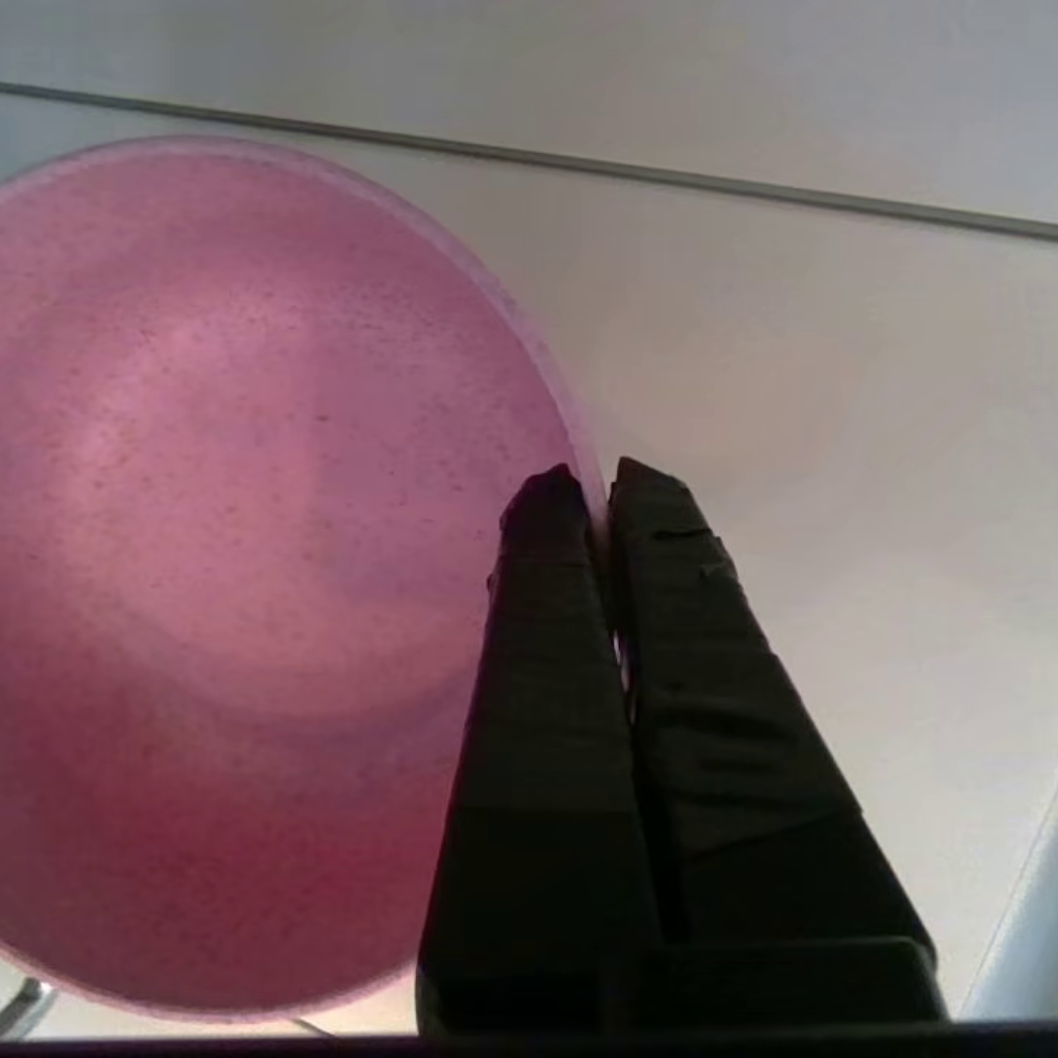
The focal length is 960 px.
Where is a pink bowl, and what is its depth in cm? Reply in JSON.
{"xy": [159, 575], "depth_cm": 18.8}
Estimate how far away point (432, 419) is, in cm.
17.4
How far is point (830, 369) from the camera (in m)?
0.19
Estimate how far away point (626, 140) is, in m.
0.19
